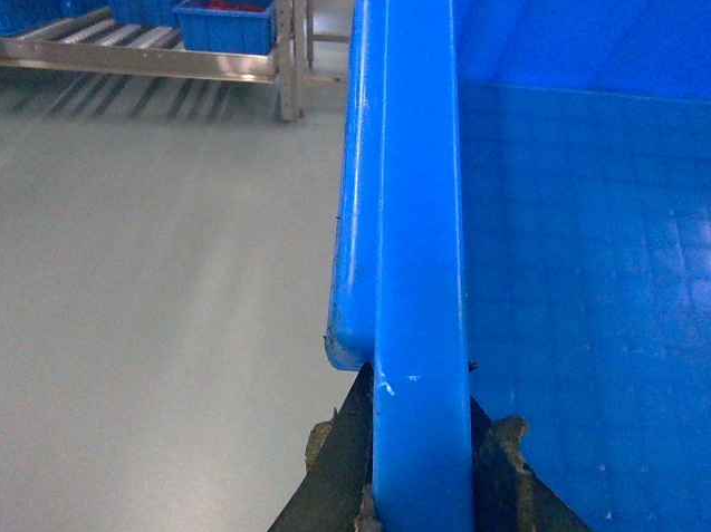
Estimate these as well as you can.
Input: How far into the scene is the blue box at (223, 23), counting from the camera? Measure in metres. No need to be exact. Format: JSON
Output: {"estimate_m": 2.05}
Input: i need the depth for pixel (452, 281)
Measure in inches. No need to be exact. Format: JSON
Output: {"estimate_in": 3}
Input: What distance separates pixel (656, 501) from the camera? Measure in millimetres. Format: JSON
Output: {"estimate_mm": 209}
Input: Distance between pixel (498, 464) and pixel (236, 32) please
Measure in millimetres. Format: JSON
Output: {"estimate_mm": 2372}
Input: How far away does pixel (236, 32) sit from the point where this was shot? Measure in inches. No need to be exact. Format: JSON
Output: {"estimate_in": 82}
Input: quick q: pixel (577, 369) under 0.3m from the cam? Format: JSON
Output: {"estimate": true}
